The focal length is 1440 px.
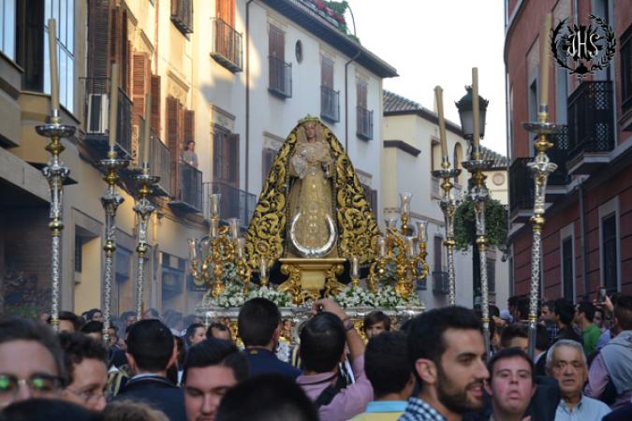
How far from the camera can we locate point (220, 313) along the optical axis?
42.2 ft

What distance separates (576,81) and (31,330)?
1846cm

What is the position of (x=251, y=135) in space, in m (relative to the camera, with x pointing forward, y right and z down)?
(34.62, -1.55, -1.81)

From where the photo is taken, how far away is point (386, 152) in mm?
45500

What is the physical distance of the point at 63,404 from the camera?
2797 mm

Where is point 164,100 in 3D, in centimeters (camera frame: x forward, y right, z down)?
(2739, -288, -209)

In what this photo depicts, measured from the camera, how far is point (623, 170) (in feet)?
60.0

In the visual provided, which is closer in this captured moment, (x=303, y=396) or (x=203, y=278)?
(x=303, y=396)

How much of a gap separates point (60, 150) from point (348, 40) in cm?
3147

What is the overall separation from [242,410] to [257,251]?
1065cm

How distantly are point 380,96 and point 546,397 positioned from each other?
3788 centimetres

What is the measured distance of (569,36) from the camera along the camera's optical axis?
20.6 meters

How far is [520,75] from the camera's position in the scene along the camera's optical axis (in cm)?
2800

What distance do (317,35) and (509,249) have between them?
10.6 m

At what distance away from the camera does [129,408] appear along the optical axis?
363cm

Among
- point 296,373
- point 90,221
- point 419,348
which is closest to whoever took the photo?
point 419,348

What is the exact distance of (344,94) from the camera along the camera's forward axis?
40969mm

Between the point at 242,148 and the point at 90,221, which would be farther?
the point at 242,148

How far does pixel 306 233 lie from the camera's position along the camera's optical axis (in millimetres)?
13609

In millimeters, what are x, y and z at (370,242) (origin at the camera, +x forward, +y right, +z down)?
(13555, 510, 303)

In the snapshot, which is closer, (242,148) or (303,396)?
(303,396)

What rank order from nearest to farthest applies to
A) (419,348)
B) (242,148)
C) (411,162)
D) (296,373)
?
1. (419,348)
2. (296,373)
3. (242,148)
4. (411,162)

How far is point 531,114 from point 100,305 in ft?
29.3
